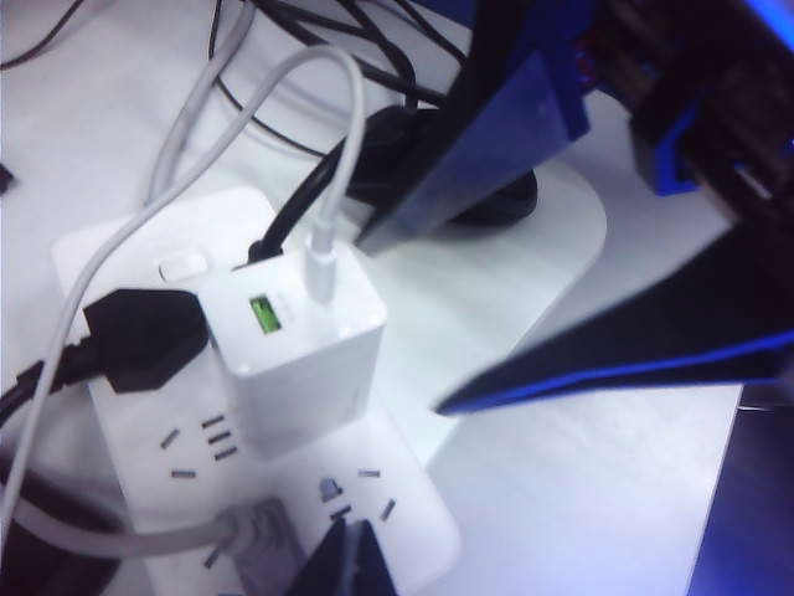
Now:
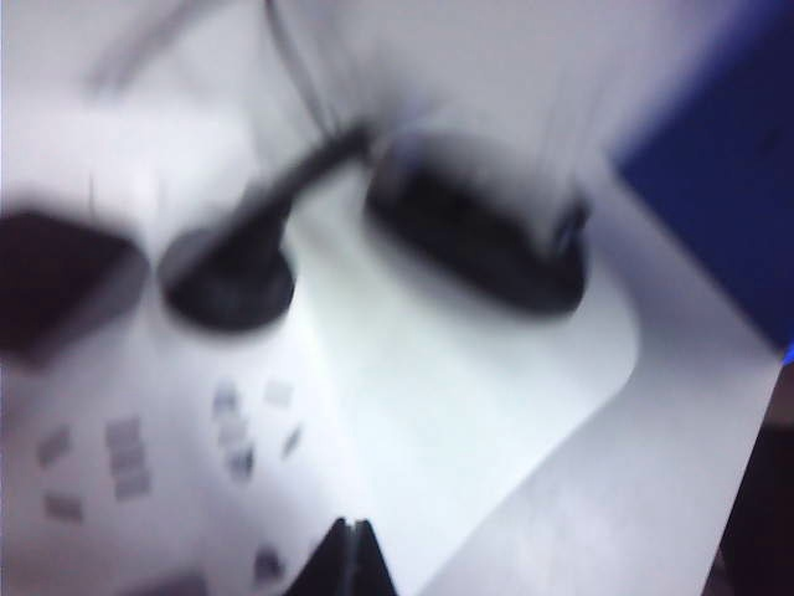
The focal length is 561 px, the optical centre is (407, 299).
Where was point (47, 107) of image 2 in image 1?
[86, 198]
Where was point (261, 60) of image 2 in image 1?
[225, 105]
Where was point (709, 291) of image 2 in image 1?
hidden
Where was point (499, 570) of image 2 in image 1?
[537, 436]
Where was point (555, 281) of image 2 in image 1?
[499, 193]
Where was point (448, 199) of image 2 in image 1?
[392, 159]
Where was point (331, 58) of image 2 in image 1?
[280, 81]
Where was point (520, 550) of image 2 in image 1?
[553, 417]
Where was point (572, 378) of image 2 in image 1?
[546, 266]
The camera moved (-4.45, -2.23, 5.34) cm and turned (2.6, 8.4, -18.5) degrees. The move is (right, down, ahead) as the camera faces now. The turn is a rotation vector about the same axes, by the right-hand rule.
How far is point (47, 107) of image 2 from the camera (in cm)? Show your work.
In image 1: (86, 198)
Lens distortion: small
Without the rotation = (86, 198) rotated by (-2.6, -8.4, 18.5) degrees = (23, 97)
Shift in x = 23 − 47 = -24 px
Pixels from centre = 23 − 407 = -384 px
Depth = (focal length × move right − pixels from centre × move ahead) ÷ shift = (561 × (-4.45) − (-384) × 5.34) ÷ (-24) = (-2496.45 − (-2050.56)) ÷ (-24) = -445.89 ÷ (-24) = 18.6 cm
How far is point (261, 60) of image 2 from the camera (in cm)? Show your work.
In image 1: (225, 105)
Lens distortion: small
Without the rotation = (225, 105) rotated by (-2.6, -8.4, 18.5) degrees = (206, 61)
Shift in x = 206 − 261 = -55 px
Pixels from centre = 206 − 407 = -201 px
Depth = (focal length × move right − pixels from centre × move ahead) ÷ shift = (561 × (-4.45) − (-201) × 5.34) ÷ (-55) = (-2496.45 − (-1073.34)) ÷ (-55) = -1423.11 ÷ (-55) = 25.9 cm
